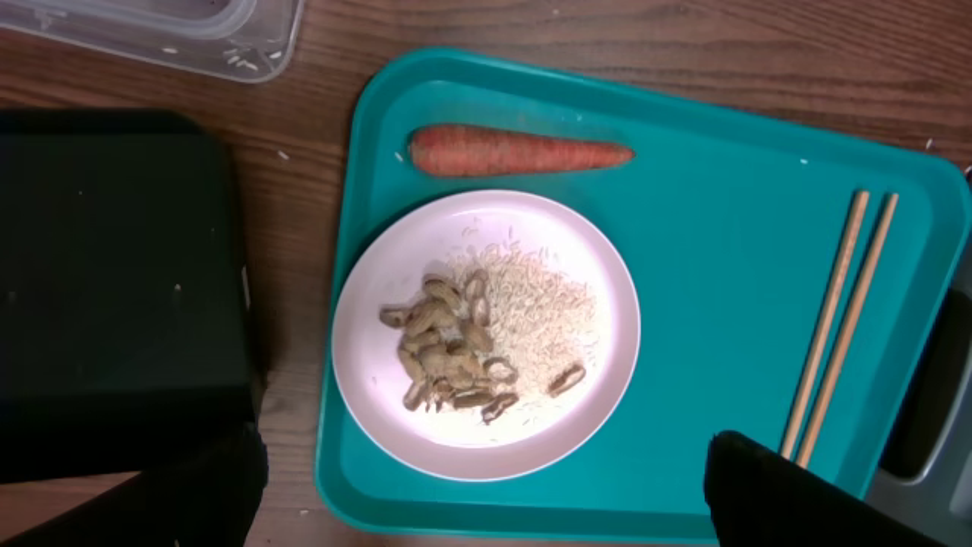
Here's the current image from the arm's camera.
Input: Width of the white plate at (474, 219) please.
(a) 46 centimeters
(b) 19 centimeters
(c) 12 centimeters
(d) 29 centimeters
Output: b
